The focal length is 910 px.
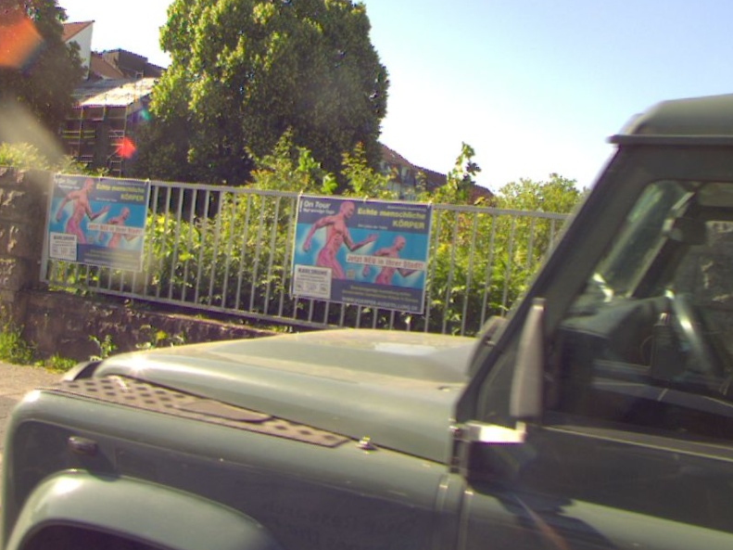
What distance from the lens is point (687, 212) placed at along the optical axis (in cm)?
171

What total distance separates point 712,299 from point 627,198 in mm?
216

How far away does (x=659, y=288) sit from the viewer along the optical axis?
5.73 ft

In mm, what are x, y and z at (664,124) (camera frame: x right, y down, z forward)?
(520, -257, 1717)

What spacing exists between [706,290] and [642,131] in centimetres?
29

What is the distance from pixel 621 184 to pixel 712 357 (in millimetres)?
327

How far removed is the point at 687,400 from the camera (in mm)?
1757

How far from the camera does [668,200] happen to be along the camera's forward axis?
1711mm

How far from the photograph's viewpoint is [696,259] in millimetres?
1694

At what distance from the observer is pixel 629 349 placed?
1735mm

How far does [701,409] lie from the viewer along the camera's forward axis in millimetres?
1693

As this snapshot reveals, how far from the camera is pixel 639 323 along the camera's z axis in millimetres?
1739

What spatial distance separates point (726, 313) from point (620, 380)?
21 centimetres

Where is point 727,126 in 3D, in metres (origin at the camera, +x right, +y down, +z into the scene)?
(0.61, -0.25, 1.67)

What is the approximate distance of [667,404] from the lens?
1.83m

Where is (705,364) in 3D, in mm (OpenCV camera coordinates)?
(581, 150, 1699)
